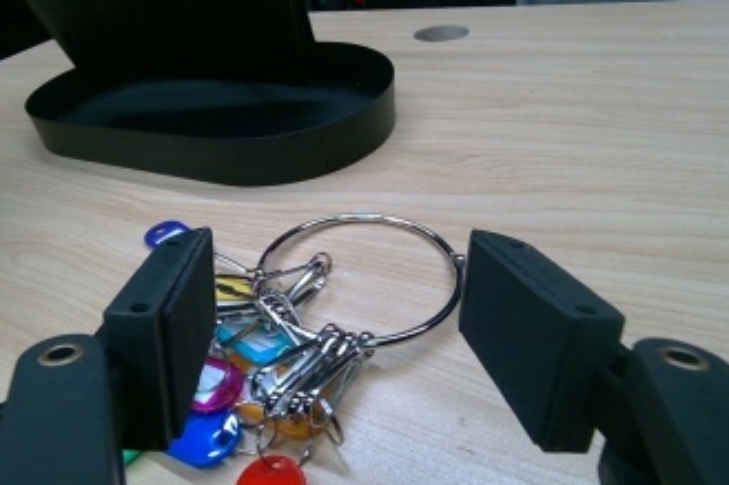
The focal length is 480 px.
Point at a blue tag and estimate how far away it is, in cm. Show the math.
Location: (209, 441)
Opposite edges: (192, 466), (219, 413)
Apparent span = sqrt((219 - 192)^2 + (466 - 413)^2) = 59 px
True span ≈ 1.7 cm
Distance from the camera = focal length * true span / apparent span = 480 * 1.7 / 59 = 13.8 cm
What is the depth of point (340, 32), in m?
0.491
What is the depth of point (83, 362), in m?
0.068
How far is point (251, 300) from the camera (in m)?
0.184
